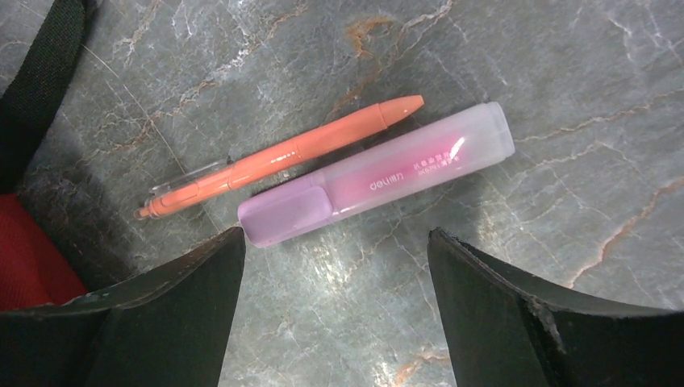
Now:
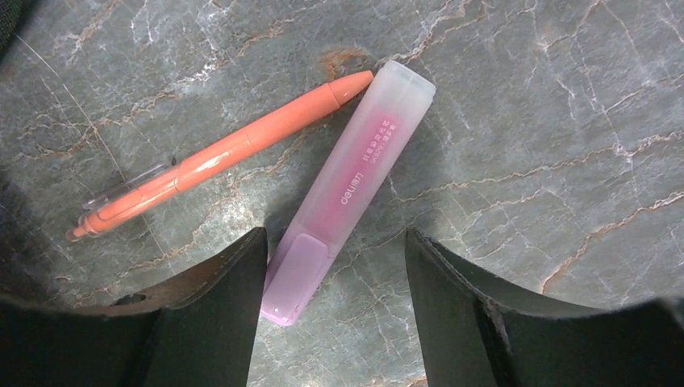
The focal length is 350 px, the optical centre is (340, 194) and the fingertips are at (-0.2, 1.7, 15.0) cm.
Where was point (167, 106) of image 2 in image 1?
[209, 93]
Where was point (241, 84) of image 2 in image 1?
[273, 65]
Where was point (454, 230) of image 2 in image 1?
[497, 194]
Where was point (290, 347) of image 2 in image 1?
[339, 315]
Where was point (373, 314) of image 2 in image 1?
[418, 282]
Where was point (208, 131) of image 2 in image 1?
[247, 114]
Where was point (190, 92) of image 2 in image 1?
[228, 78]
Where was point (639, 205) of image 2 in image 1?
out of view
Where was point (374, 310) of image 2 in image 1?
[418, 278]
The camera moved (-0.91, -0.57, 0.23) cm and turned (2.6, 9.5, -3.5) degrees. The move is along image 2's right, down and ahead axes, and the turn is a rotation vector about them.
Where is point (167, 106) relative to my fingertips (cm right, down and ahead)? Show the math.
Match in image 1: (209, 93)
Lens distortion: small
With the camera's turn undone = (209, 93) rotated by (-2.6, -9.5, 3.5) degrees = (147, 93)
Parallax in x = 147 − 167 = -20 px
Pixels from centre = 147 − 340 = -193 px
Depth = (focal length × move right − pixels from centre × move ahead) ÷ parallax = (350 × (-0.91) − (-193) × 0.23) ÷ (-20) = (-318.5 − (-44.39)) ÷ (-20) = -274.11 ÷ (-20) = 13.7 cm
Right of the camera = (x − centre x) × depth ÷ focal length = (167 − 340) × 13.7 ÷ 350 = -6.8 cm
Down from the camera = (y − centre y) × depth ÷ focal length = (106 − 194) × 13.7 ÷ 350 = -3.4 cm
Offset = (right, down, depth) − fingertips = (-6.8, -3.4, 13.7) − (-0.2, 1.7, 15.0) = (-6.6, -5.1, -1.3) cm
Between the fingers? no
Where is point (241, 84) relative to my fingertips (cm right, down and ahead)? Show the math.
Match in image 1: (273, 65)
Lens distortion: small
With the camera's turn undone = (273, 65) rotated by (-2.6, -9.5, 3.5) degrees = (220, 72)
Parallax in x = 220 − 241 = -21 px
Pixels from centre = 220 − 340 = -120 px
Depth = (focal length × move right − pixels from centre × move ahead) ÷ parallax = (350 × (-0.91) − (-120) × 0.23) ÷ (-21) = (-318.5 − (-27.6)) ÷ (-21) = -290.9 ÷ (-21) = 13.9 cm
Right of the camera = (x − centre x) × depth ÷ focal length = (241 − 340) × 13.9 ÷ 350 = -3.9 cm
Down from the camera = (y − centre y) × depth ÷ focal length = (84 − 194) × 13.9 ÷ 350 = -4.4 cm
Offset = (right, down, depth) − fingertips = (-3.9, -4.4, 13.9) − (-0.2, 1.7, 15.0) = (-3.7, -6.1, -1.1) cm
Between the fingers? no
